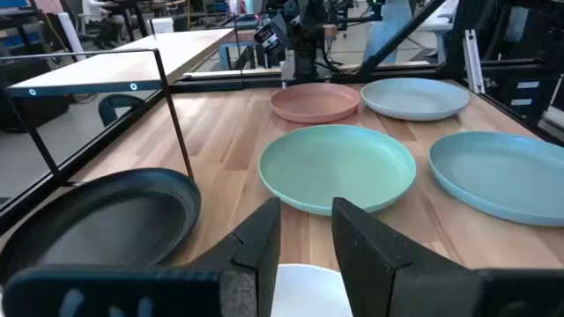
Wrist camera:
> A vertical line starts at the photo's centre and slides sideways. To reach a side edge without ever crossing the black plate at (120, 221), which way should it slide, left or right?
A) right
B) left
A) right
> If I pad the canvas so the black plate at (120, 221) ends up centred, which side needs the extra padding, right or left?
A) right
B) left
B) left
